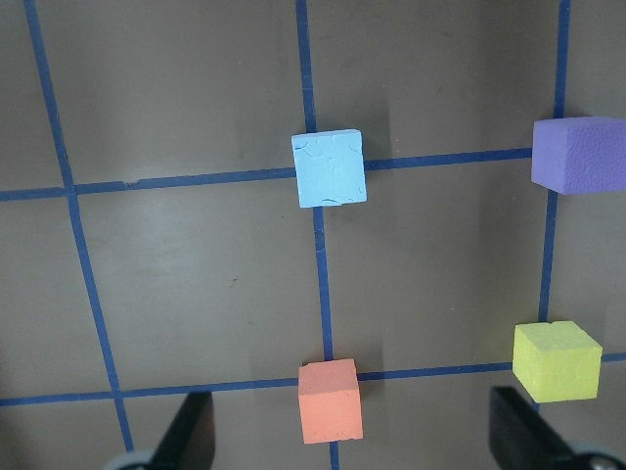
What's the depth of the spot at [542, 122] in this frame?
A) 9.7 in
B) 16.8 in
B
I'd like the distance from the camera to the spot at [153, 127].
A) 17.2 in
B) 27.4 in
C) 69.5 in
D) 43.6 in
A
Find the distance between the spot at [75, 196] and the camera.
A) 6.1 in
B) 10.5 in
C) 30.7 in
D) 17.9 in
D
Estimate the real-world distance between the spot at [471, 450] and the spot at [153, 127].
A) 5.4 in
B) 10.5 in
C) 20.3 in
C
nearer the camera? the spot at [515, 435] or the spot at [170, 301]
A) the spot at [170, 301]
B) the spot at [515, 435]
B
